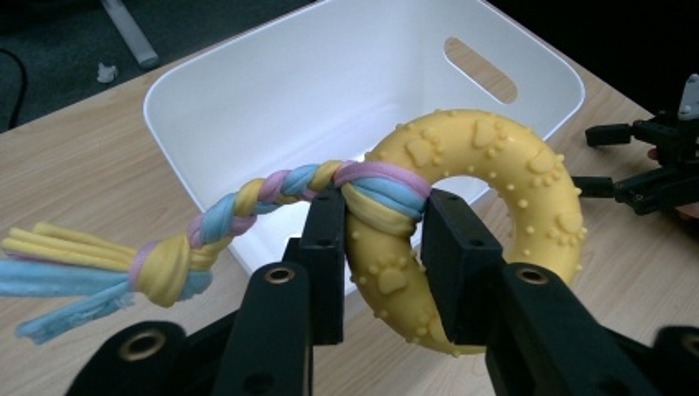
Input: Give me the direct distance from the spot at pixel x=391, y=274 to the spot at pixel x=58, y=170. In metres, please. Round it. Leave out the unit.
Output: 0.40
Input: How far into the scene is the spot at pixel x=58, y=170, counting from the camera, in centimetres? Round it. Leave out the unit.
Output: 35
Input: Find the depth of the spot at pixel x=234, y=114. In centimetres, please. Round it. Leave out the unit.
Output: 28
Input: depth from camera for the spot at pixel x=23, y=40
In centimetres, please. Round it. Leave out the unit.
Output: 127
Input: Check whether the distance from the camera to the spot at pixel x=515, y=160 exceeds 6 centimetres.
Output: yes
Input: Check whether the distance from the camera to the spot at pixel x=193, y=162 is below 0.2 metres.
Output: no
